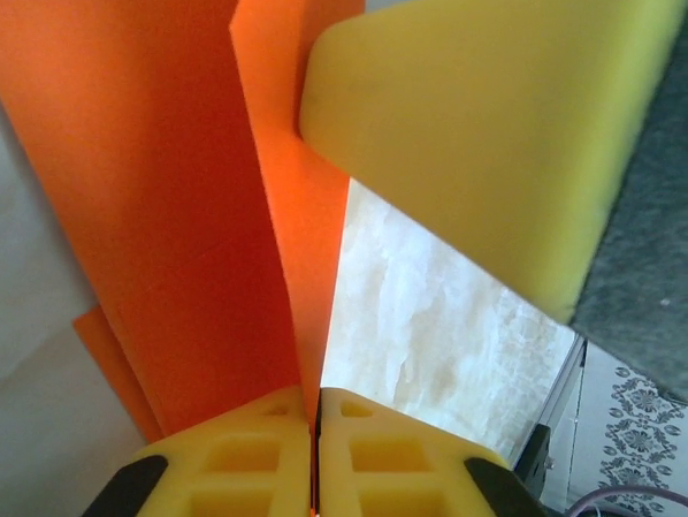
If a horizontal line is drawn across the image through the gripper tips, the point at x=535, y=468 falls below it.
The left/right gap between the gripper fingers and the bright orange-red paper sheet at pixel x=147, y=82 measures 2.7 centimeters left.
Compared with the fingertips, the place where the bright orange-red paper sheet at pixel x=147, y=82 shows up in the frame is higher.
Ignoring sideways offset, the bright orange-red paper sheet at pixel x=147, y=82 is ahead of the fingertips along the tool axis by 0.7 centimeters.
